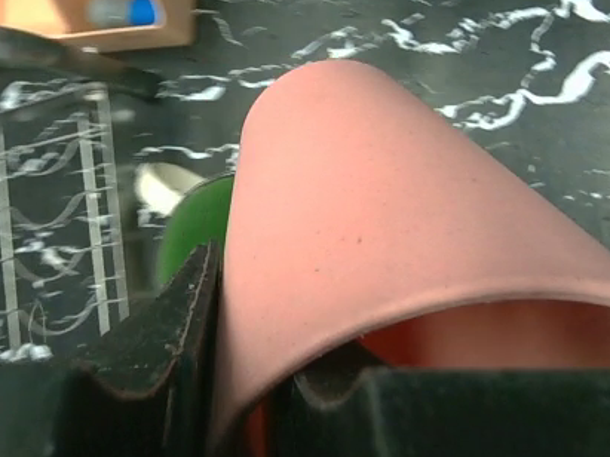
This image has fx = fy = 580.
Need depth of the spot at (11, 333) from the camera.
About 0.467m.
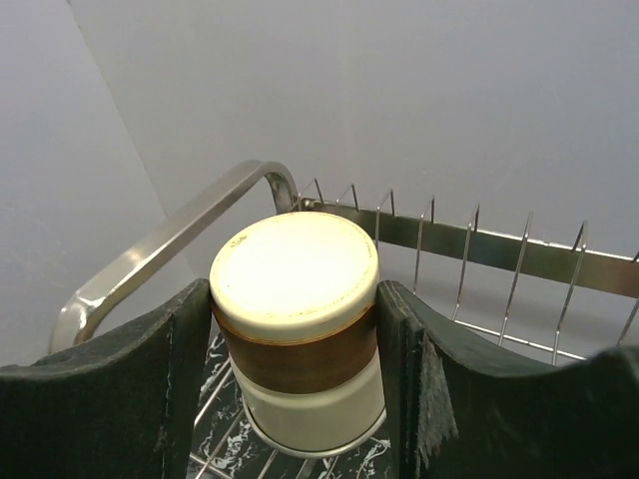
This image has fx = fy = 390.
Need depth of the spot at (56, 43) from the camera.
About 0.493m.
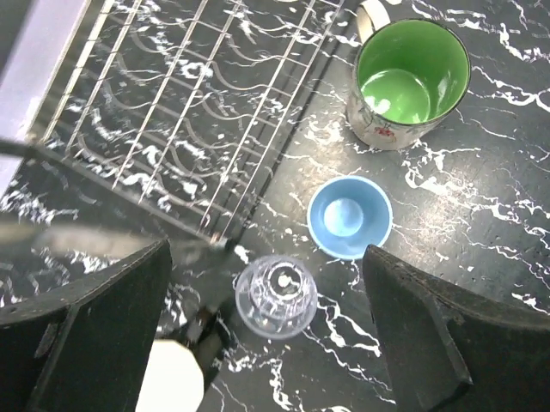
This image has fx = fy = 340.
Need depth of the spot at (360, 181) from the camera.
About 0.318m.
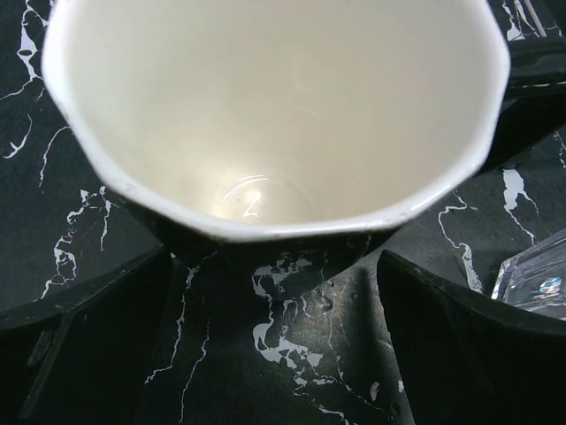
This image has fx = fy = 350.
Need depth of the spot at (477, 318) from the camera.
About 0.076m.
